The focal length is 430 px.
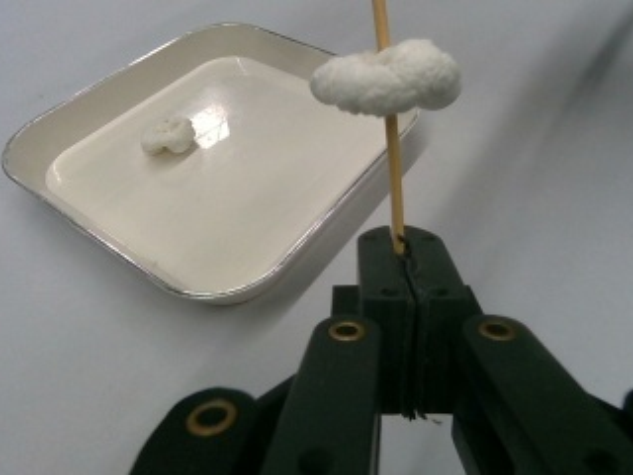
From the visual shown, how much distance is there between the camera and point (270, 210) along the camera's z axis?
18.9 centimetres

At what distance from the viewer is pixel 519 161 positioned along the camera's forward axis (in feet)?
0.656

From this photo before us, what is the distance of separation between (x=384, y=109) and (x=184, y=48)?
0.684 feet

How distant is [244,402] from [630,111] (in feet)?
0.829

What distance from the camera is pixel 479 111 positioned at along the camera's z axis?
0.736 ft

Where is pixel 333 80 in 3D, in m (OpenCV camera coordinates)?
(0.003, -0.031, 0.086)

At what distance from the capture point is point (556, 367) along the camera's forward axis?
0.059 metres

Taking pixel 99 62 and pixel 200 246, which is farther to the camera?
pixel 99 62

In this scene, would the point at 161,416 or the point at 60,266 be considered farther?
the point at 60,266

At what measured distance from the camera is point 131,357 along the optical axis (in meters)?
0.155

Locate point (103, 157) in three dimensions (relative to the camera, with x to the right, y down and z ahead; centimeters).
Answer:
(-10.3, -3.9, 21.7)

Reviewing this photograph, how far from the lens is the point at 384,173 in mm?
200

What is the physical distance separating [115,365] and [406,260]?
0.372ft

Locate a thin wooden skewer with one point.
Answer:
[392, 169]

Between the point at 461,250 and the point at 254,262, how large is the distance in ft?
0.275

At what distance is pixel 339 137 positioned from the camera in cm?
21.5

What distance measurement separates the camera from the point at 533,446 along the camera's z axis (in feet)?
0.154

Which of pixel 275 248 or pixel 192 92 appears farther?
pixel 192 92
